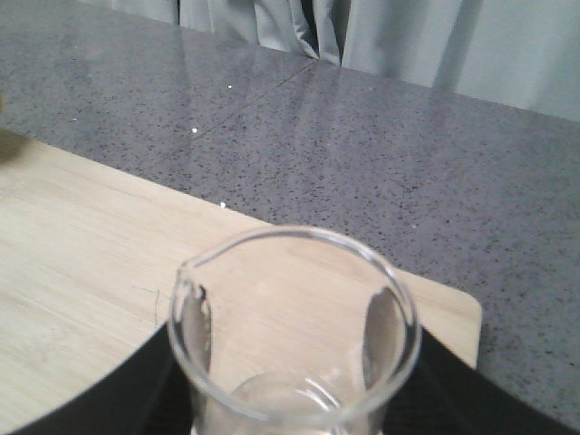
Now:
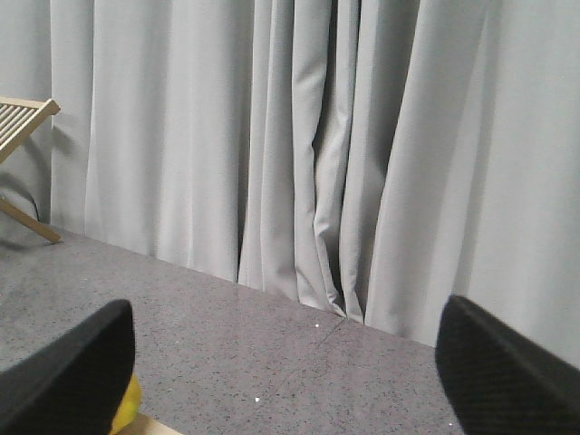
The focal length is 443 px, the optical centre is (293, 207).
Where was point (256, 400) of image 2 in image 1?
[194, 131]
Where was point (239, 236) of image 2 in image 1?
out of view
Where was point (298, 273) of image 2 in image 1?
[257, 4]
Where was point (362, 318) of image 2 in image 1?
[338, 58]
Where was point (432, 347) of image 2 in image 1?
[425, 86]
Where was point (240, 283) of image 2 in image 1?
[182, 25]
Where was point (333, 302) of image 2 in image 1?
[302, 38]
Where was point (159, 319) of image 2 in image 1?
[67, 54]
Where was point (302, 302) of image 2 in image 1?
[263, 44]
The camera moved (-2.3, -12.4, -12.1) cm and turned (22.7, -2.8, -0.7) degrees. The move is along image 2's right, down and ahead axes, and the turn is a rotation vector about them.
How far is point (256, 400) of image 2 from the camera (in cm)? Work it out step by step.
Match in image 1: (194, 131)
Lens distortion: small
With the camera's turn undone = (194, 131) rotated by (-22.7, 2.8, 0.7) degrees = (216, 308)
Parallax in y = 308 - 400 = -92 px
Pixels from centre = 308 - 207 = 101 px
Depth = (focal length · move down - pixels from centre · move ahead) / parallax = (443 · (-12.4) - 101 · (-12.1)) / (-92) = (-5493.2 - (-1222.1)) / (-92) = -4271.1 / (-92) = 46.4 cm
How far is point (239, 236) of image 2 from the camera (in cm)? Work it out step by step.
Match in image 1: out of view, so can't triangulate
Depth by eye ≈ 76.4 cm
